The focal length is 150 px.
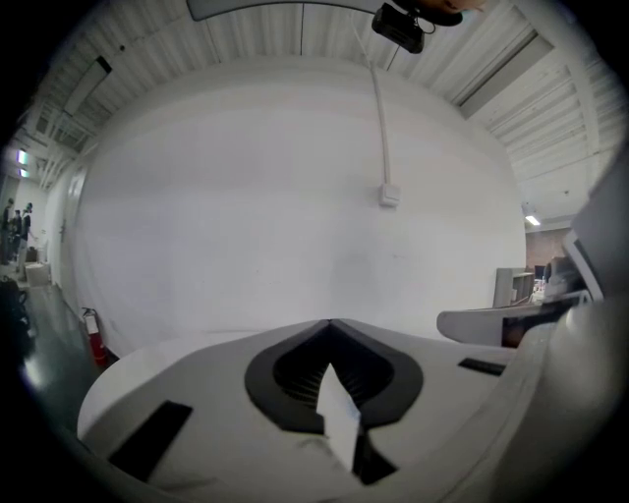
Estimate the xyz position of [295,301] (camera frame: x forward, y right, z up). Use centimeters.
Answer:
(55.4, -9.0, -20.0)

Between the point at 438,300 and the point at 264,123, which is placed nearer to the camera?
the point at 264,123

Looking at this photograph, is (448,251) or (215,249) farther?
(448,251)

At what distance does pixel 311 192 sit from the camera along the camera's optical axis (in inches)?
22.35

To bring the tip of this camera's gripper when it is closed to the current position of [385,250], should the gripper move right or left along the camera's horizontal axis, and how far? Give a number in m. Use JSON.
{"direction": "right", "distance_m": 0.275}

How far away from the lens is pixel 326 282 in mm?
569

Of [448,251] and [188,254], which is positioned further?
[448,251]

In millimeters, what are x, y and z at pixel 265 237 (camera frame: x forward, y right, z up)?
(550, -203, 49)

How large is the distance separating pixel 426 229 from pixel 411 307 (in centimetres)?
37.2

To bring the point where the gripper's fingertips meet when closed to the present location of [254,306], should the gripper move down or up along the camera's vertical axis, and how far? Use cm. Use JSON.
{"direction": "down", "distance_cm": 16.8}

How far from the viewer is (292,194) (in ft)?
1.84

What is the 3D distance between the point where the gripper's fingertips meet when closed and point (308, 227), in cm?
48.0

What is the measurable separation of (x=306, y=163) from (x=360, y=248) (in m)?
0.42

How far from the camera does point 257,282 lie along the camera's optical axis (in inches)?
21.32

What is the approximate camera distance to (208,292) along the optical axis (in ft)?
1.69

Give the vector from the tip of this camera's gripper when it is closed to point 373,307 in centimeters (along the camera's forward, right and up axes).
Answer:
(47.0, 22.5, -19.2)

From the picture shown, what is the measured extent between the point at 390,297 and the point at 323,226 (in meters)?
0.42

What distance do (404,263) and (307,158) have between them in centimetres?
61.9

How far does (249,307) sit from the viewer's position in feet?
1.74

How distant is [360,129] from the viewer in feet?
1.91

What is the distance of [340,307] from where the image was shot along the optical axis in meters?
0.57

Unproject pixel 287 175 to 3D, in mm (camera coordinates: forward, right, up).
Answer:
(559, -127, 305)

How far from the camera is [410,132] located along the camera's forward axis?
60.5 centimetres

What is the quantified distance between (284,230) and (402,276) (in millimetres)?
537

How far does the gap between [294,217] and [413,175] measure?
23.87 inches
